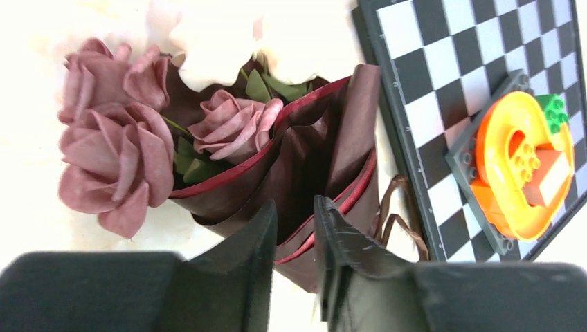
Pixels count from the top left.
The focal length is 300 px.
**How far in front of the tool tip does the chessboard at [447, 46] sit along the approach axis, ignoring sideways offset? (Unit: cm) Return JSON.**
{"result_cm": 15.1}

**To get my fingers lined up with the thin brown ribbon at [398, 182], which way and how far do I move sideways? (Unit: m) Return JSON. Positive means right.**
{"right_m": 0.076}

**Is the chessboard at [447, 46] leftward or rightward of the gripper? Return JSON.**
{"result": "right"}

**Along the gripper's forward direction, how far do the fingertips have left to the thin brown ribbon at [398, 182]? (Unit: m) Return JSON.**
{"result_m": 0.056}

